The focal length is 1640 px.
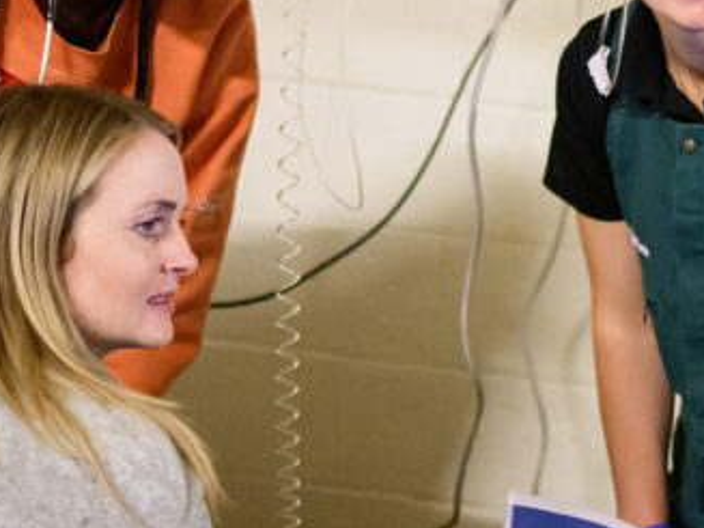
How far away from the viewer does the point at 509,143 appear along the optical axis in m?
2.42

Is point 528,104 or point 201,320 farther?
point 528,104

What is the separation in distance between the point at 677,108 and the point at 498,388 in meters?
0.89

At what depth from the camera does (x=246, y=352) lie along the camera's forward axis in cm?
255

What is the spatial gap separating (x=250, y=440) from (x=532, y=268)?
515 millimetres

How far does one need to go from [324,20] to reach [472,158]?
0.99 ft

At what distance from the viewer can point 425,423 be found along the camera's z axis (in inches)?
99.1

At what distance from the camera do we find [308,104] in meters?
2.48

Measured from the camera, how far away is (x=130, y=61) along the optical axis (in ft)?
6.07

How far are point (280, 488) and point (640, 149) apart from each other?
1056 millimetres

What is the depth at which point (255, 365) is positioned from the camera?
256 centimetres

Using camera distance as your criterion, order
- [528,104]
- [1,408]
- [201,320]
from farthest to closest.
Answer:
[528,104], [201,320], [1,408]

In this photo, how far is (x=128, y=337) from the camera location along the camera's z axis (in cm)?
140

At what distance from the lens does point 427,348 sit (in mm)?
2501

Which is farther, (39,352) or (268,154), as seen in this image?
(268,154)

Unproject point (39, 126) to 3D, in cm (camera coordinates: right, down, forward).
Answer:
(-25, -11, 137)

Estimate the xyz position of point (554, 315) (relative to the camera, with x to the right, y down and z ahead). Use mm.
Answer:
(304, 78, 2443)

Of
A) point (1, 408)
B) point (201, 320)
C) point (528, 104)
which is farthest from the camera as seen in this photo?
point (528, 104)

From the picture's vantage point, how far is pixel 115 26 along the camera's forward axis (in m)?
1.80

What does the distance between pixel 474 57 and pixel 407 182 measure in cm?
21

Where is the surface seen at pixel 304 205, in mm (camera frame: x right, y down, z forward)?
(-69, -89, 2503)

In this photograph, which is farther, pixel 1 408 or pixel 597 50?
pixel 597 50

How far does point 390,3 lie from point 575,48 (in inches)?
26.3
